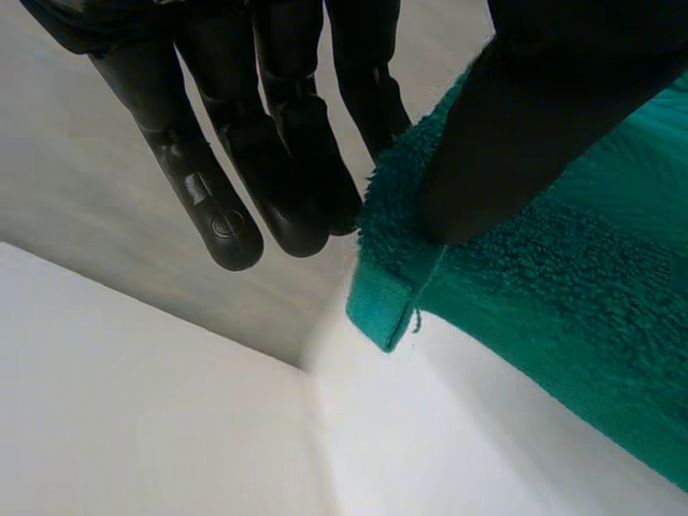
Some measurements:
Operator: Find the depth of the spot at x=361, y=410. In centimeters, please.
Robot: around 46.4 centimeters
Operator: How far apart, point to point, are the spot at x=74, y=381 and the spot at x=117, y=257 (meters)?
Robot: around 0.236 meters
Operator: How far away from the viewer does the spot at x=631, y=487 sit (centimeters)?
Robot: around 22.1 centimeters
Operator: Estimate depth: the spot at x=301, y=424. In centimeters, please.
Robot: around 53.7 centimeters
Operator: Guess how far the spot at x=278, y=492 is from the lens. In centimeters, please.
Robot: around 41.0 centimeters
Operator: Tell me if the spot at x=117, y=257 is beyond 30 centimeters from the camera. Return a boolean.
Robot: true
